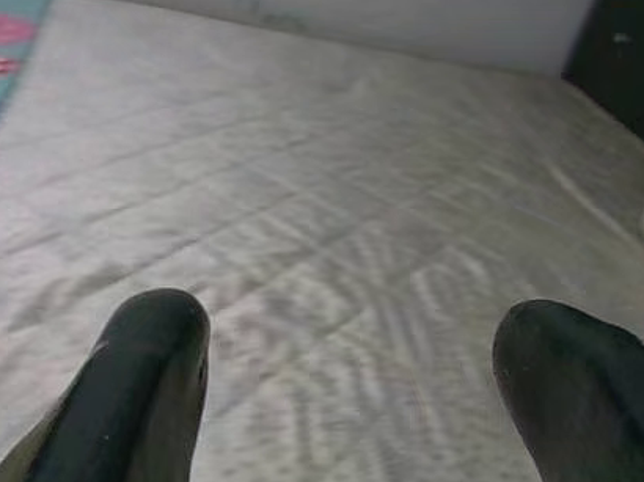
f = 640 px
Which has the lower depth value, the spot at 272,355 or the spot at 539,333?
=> the spot at 539,333
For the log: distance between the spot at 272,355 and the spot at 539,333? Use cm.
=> ~51.8 centimeters
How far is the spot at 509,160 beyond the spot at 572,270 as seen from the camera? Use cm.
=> ~27.2 centimeters
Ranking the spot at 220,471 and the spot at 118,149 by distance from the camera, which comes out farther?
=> the spot at 118,149
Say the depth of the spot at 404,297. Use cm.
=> ~72.8 centimeters
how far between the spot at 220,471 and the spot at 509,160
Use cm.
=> ~85.1 centimeters
